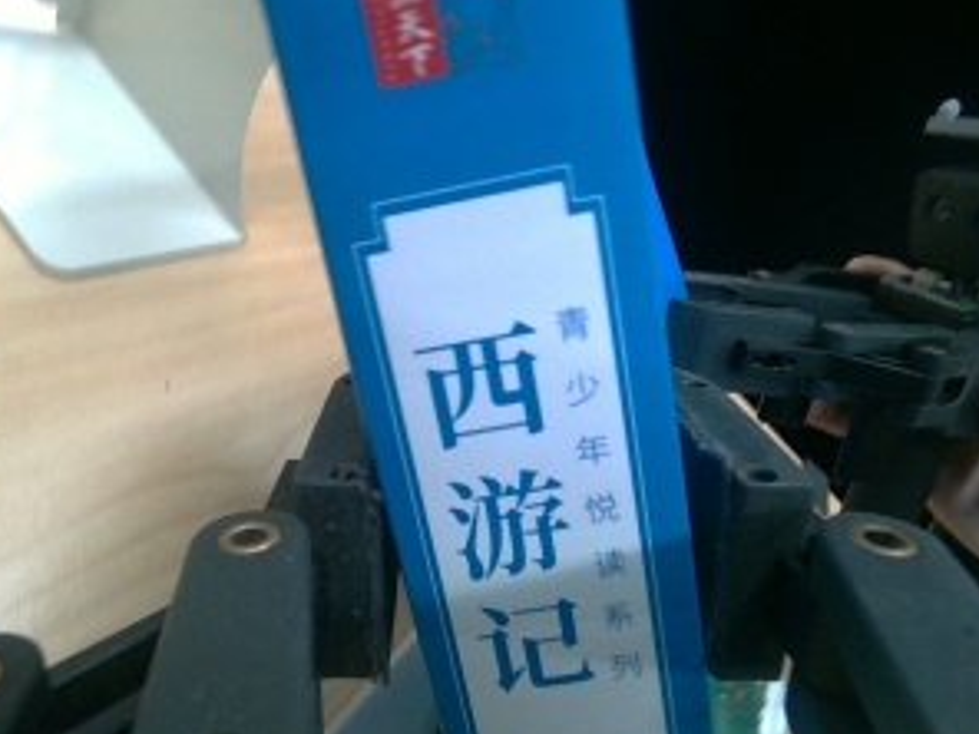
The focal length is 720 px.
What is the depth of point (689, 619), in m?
0.077
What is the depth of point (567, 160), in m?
0.062
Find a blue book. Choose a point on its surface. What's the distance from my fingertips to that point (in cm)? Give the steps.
Where the fingertips would meet: pixel (506, 427), depth ≈ 11.4 cm
Blue book: pixel (461, 81), depth ≈ 6.7 cm
Forward = object depth - fingertip depth = 6.7 - 11.4 = -4.7 cm
Right of the fingertips ≈ -0.8 cm
Down from the fingertips ≈ -3.5 cm
Straight-line distance = √(forward² + right² + down²) = √((-4.7)² + (-0.8)² + (-3.5)²) = 5.9 cm
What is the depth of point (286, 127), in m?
0.380
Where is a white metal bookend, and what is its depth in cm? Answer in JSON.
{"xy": [84, 84], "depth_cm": 30.8}
